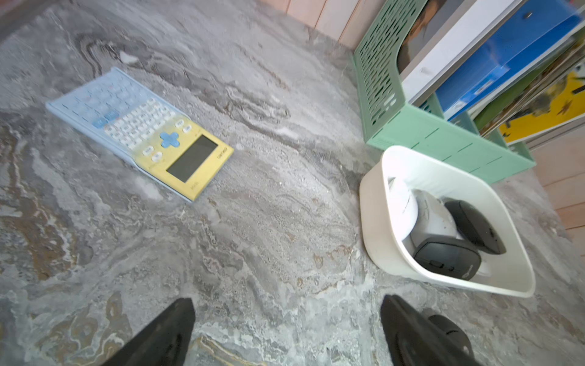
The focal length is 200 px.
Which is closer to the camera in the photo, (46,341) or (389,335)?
(389,335)

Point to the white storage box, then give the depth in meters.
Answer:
[376, 228], 0.250 meters

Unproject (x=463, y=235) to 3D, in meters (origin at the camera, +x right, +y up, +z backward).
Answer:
(0.260, -0.066, -0.302)

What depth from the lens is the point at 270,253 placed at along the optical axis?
226mm

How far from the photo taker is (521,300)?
342 millimetres

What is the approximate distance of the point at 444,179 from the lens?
326 mm

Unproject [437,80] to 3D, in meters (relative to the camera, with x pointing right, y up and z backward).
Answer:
(0.229, 0.151, -0.313)

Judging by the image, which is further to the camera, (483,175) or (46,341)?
(483,175)

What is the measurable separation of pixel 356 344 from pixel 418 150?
1.023 feet

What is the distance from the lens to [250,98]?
1.033ft

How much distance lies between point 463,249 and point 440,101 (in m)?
0.221

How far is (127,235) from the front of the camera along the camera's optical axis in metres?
0.188

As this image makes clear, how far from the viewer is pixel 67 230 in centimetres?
17.4

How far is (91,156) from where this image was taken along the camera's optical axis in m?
0.204

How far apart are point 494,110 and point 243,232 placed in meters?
0.466

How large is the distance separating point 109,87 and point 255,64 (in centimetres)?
21.2

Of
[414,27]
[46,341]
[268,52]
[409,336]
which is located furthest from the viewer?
[268,52]

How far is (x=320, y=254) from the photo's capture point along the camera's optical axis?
0.809ft
